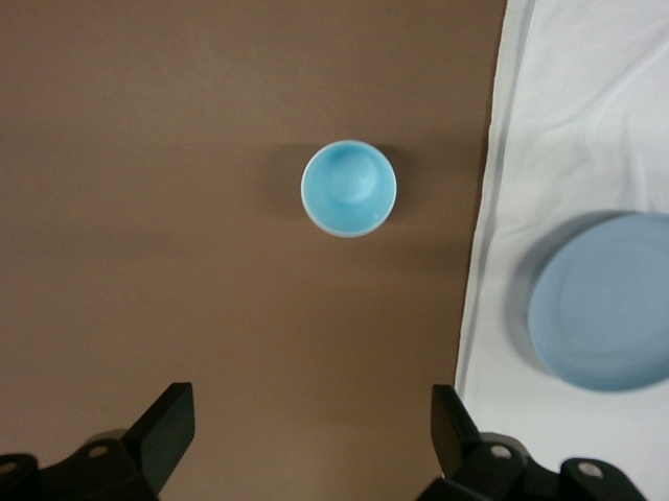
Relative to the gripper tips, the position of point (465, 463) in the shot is lower.
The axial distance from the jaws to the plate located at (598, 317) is 262 mm.
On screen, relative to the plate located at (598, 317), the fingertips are lower.
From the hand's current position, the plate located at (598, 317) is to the right.
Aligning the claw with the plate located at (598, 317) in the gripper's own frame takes 287 mm right and 28 mm down.
